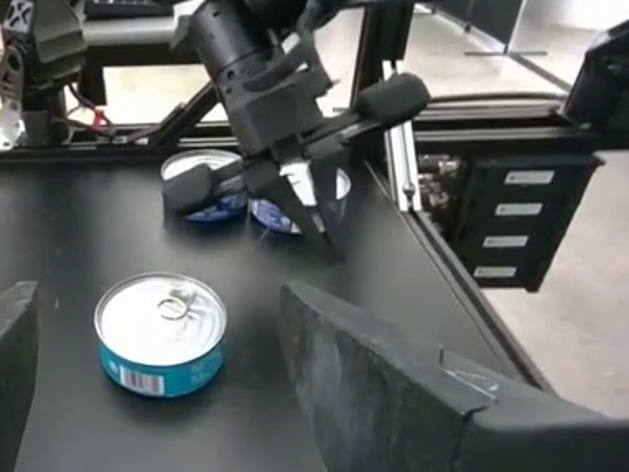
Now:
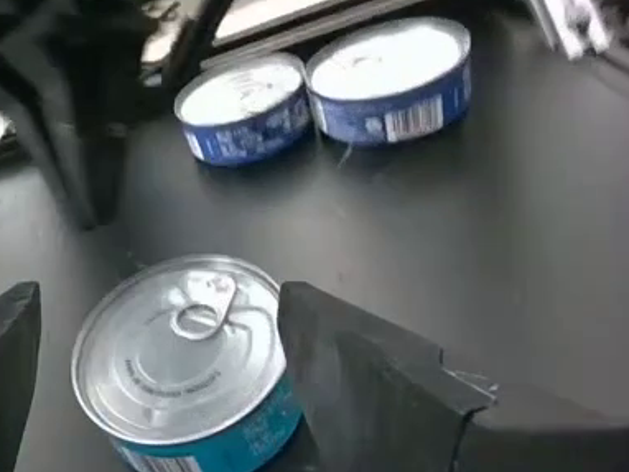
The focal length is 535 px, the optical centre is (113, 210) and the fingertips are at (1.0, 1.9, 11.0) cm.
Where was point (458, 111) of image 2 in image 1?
[335, 225]
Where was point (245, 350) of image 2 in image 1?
[197, 329]
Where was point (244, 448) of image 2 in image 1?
[188, 377]
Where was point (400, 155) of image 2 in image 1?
[296, 243]
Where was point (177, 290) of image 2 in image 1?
[159, 289]
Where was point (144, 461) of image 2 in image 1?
[131, 375]
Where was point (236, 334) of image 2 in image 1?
[193, 320]
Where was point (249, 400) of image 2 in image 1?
[197, 352]
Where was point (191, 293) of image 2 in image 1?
[170, 292]
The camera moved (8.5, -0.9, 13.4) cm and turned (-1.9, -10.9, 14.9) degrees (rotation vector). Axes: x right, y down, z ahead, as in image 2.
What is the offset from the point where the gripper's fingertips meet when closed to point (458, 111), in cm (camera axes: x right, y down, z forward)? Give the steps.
Same point in image 1: (335, 225)
Lens distortion: small, but the point shifts too little to triangulate reliably
Depth by eye ≈ 28.2 cm
Right of the camera ≈ 18.4 cm
Down from the camera ≈ -5.3 cm
From the fingertips = (right, down, depth) - fingertips = (18.4, -5.3, 28.2) - (1.0, 1.9, 11.0) = (17.4, -7.2, 17.2) cm
Between the fingers? no
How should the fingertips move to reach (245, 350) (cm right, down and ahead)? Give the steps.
Same point in image 1: (197, 329)
Lens distortion: small
Without the rotation = (197, 329) rotated by (1.9, 10.9, -14.9) degrees = (331, 276)
Disparity in x = 331 - 245 = 86 px
Pixels from centre = 331 - 113 = 218 px
Depth = (focal length × move right - pixels from centre × move ahead) / disparity = (535 × 8.5 - 218 × 13.4) / 86 = (4547.5 - 2921.2) / 86 = 1626.3 / 86 = 18.9 cm
Right of the camera = (x - centre x) × depth / focal length = (245 - 113) × 18.9 / 535 = 4.7 cm
Down from the camera = (y - centre y) × depth / focal length = (350 - 210) × 18.9 / 535 = 4.9 cm
From the fingertips = (right, down, depth) - fingertips = (4.7, 4.9, 18.9) - (1.0, 1.9, 11.0) = (3.7, 3.0, 7.9) cm
Between the fingers? no
